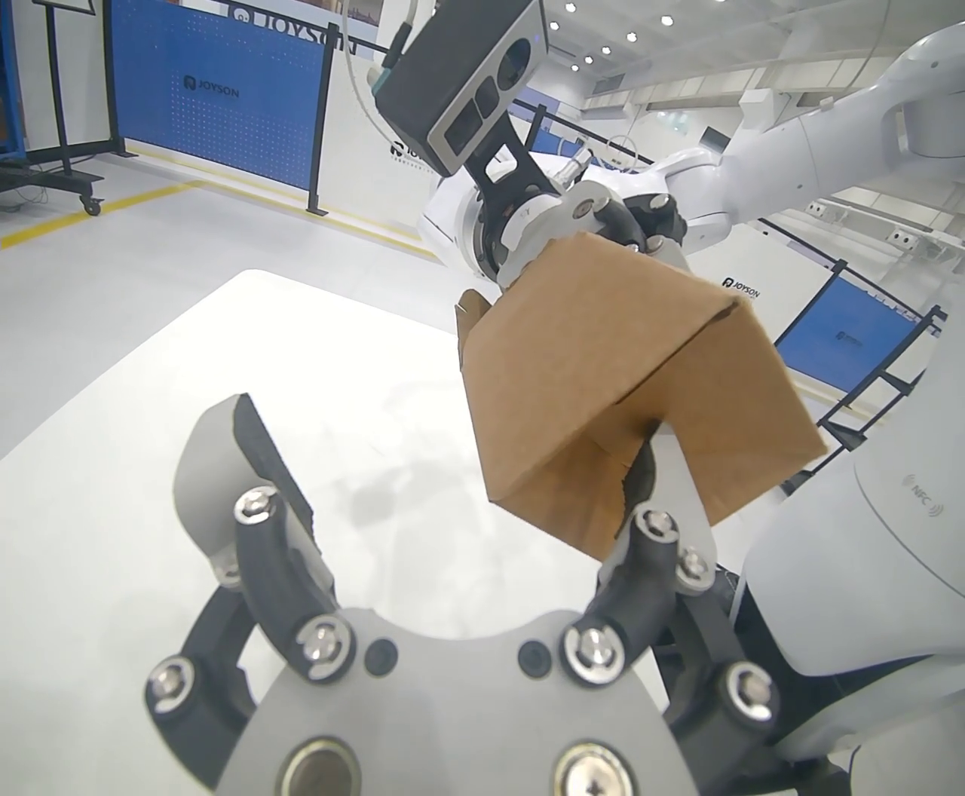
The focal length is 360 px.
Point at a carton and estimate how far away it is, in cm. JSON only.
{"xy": [604, 378], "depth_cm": 9.2}
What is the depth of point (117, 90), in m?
2.29
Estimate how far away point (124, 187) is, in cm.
211.2
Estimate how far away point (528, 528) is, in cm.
40.7
